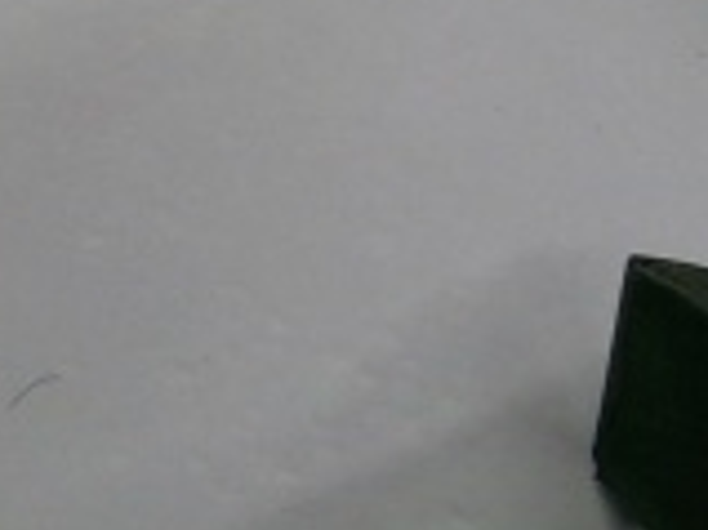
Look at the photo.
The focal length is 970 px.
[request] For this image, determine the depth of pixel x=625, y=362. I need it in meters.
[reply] 0.09 meters
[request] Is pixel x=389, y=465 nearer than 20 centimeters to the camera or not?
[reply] Yes
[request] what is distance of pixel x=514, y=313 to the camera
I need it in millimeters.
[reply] 115 millimeters
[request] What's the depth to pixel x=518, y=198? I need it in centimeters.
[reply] 12 centimeters
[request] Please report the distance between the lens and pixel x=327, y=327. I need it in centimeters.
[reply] 11 centimeters
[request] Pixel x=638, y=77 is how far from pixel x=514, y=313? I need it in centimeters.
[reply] 4 centimeters
